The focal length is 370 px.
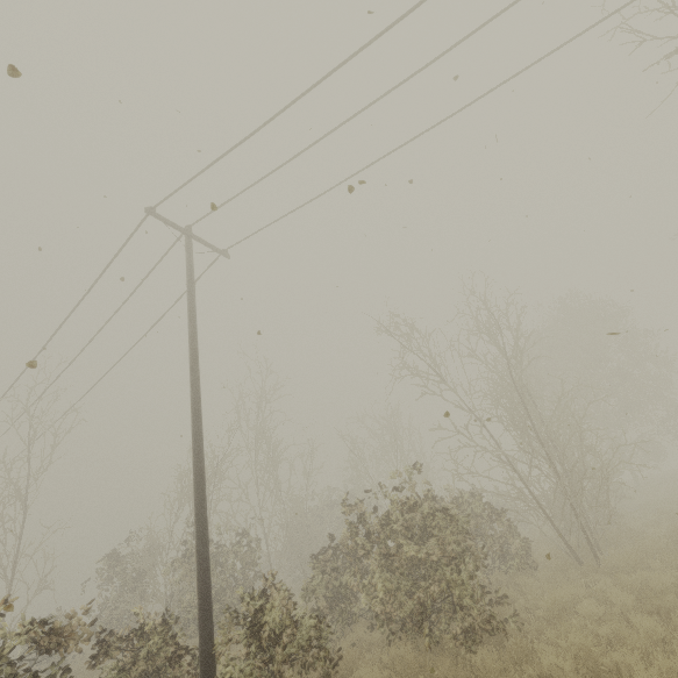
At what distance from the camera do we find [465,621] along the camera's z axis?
7.22 meters

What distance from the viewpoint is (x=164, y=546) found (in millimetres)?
16812

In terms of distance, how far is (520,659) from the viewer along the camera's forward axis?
646 centimetres

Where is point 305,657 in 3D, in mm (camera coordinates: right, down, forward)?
(-638, 6082, 7089)

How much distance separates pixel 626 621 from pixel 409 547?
14.4 feet

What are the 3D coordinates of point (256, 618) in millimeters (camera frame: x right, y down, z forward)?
(-1586, 5390, 7179)

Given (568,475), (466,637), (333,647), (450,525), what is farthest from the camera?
(568,475)

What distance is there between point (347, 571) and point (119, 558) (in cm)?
1333

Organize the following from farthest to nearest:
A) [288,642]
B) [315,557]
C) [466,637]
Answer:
1. [315,557]
2. [466,637]
3. [288,642]

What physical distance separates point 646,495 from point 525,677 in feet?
71.6

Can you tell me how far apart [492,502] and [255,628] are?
847 inches

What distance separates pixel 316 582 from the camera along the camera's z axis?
36.6 ft

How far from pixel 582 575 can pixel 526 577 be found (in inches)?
57.5

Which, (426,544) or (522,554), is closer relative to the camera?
(426,544)

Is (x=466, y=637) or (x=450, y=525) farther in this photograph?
(x=450, y=525)

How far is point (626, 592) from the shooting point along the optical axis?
760 centimetres

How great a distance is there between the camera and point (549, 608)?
8.01 m

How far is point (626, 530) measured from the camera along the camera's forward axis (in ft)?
47.3

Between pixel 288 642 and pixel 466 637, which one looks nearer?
pixel 288 642

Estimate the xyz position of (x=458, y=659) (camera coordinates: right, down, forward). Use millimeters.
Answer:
(2301, 6170, 7115)

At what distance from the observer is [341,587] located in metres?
10.7

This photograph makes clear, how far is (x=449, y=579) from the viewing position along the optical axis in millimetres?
7514

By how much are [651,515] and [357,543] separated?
14530 millimetres
